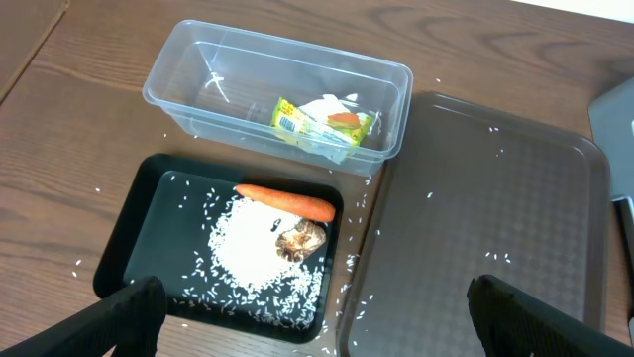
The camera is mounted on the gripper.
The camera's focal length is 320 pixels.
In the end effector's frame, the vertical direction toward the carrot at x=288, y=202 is down.
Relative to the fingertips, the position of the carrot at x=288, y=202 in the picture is higher.
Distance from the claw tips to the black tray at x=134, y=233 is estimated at 401 millimeters.
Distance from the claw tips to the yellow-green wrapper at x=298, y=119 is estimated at 357 millimeters.
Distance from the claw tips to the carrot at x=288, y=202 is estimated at 325 millimeters.
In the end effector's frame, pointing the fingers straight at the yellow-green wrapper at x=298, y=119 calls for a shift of 28 millimeters left and 47 millimeters down.
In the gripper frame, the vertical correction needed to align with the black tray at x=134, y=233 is 174 millimeters down.
